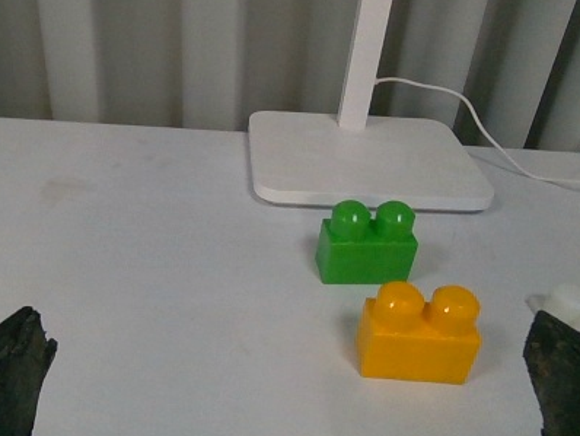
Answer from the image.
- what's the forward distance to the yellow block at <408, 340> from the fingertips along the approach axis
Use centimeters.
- about 17.4 cm
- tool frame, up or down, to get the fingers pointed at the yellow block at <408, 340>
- down
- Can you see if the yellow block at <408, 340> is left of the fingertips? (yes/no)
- no
